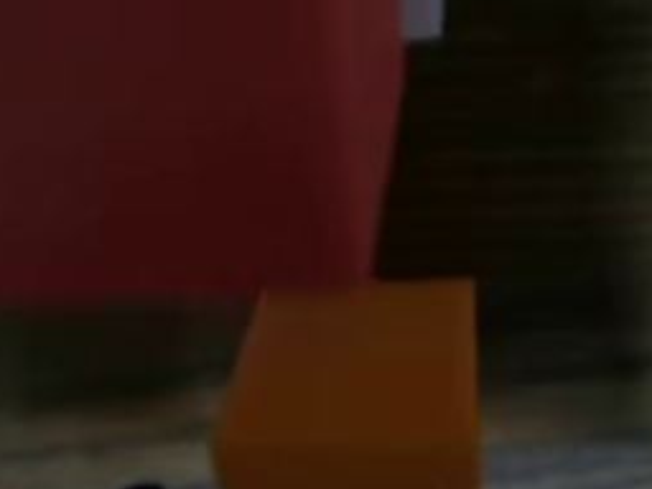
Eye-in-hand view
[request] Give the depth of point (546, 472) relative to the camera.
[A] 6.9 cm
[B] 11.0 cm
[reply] B
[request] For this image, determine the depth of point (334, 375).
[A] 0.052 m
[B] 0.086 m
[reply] B
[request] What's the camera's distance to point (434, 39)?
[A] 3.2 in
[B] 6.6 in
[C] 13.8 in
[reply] A
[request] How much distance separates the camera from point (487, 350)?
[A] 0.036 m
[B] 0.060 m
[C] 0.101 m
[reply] C
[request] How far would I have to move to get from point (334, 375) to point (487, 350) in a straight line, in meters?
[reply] 0.024 m
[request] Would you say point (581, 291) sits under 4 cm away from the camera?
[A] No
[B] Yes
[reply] A
